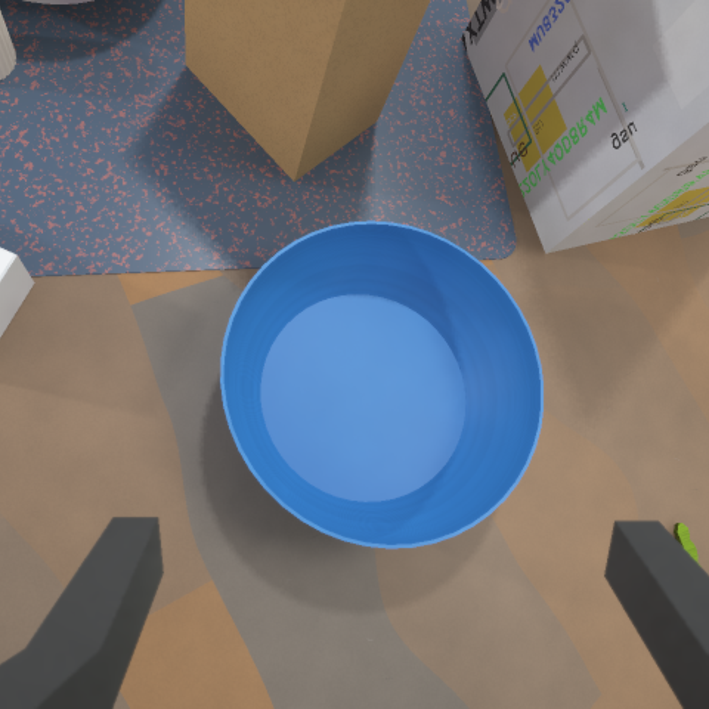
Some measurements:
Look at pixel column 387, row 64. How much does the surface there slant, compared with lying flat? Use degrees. 90 degrees.
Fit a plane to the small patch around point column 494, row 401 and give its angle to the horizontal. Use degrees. 60 degrees.
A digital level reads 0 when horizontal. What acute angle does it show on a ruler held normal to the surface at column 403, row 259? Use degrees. 25 degrees.
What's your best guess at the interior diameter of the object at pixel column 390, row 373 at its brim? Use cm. 12.3 cm.
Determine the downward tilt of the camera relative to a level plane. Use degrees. 69 degrees.
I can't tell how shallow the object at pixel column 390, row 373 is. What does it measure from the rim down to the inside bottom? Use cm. 3.6 cm.
